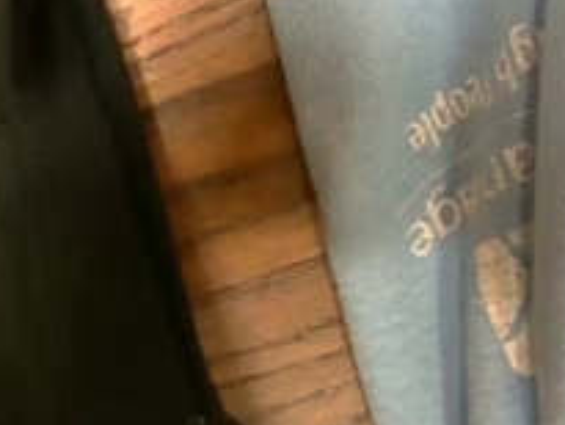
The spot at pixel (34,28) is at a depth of 11.9 cm.
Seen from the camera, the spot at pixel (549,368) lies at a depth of 11.5 cm.
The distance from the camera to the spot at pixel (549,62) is 11.0 cm.
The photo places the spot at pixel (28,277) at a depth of 12.7 cm.
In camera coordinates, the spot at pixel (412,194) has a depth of 12.7 cm.
